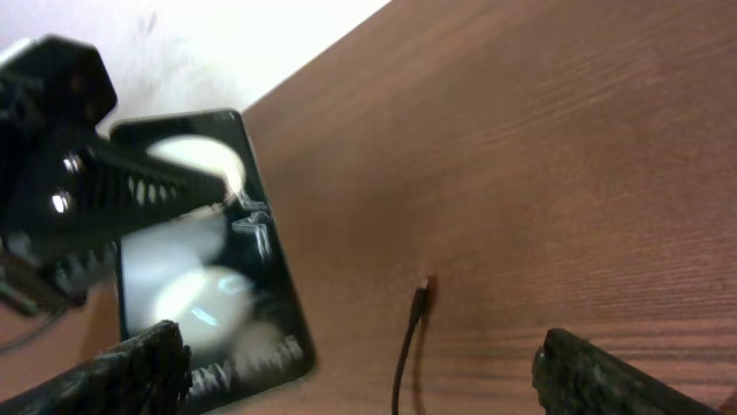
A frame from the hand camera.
The lateral move that lines the hand up with the phone at pixel (203, 271) is 7.4 centimetres left.
Along the tool axis, the phone at pixel (203, 271) sits beyond the tool tip by 7.0 centimetres.
